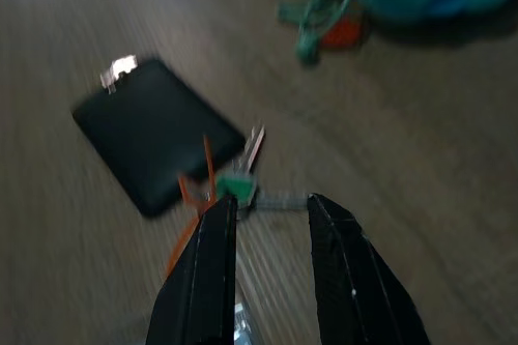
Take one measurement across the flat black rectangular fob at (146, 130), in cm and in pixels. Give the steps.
Actual size ≈ 6.5 cm
Edges: (105, 163), (196, 92)
Size in the image = √((196 - 105)² + (163 - 92)²) = 115 px
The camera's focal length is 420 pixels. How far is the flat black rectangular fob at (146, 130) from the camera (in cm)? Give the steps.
Depth = focal length · actual size / size in the image = 420 · 6.5 / 115 = 23.7 cm
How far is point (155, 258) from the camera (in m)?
0.197
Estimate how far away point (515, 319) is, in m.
0.145
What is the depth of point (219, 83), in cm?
25.0
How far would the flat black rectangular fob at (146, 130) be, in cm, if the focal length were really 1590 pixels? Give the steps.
Depth = focal length · actual size / size in the image = 1590 · 6.5 / 115 = 89.9 cm
